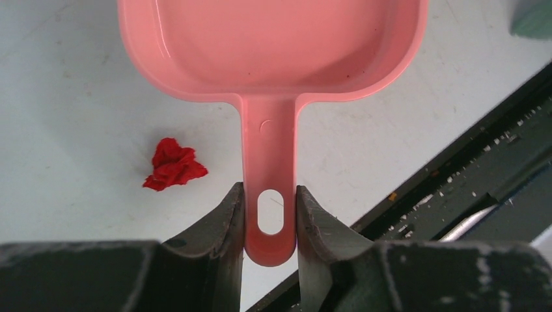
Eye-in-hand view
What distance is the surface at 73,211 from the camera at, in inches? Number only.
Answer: 9.6
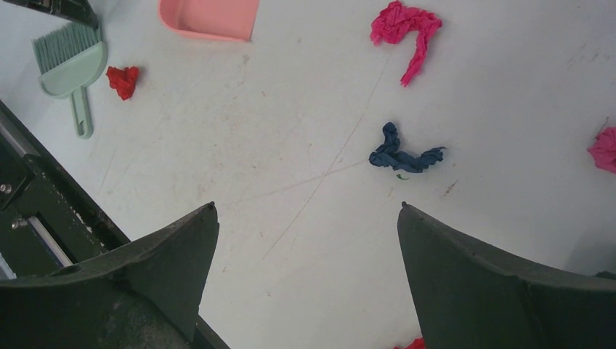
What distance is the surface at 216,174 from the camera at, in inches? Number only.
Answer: 14.6
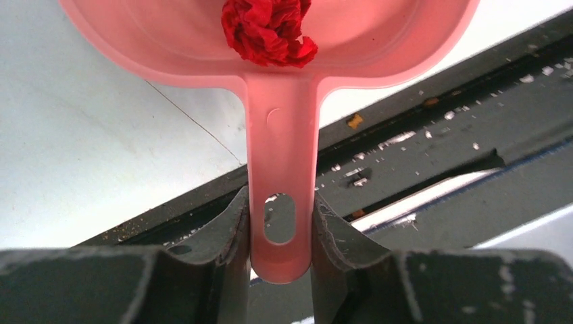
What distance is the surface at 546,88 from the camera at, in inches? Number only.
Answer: 7.4
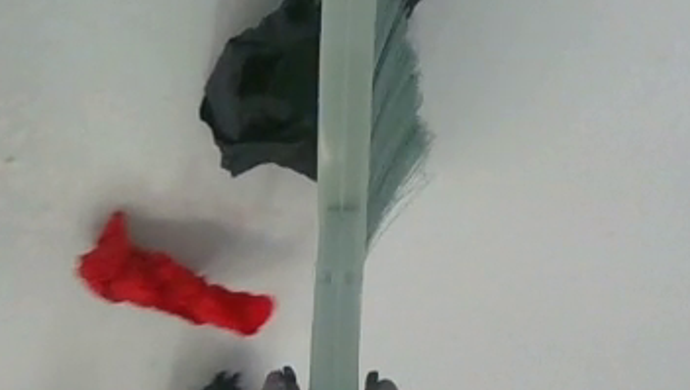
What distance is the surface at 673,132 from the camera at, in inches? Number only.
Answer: 11.7
